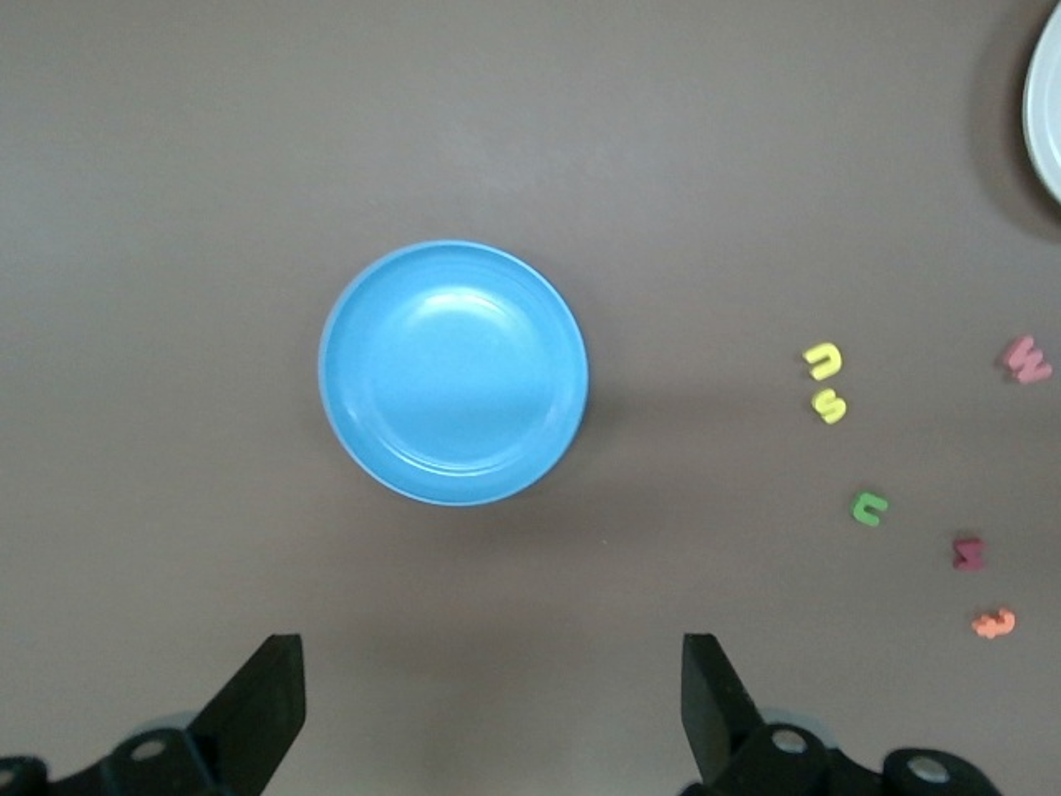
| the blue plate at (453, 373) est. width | 19.9cm. |
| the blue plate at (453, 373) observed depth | 49.3cm. |
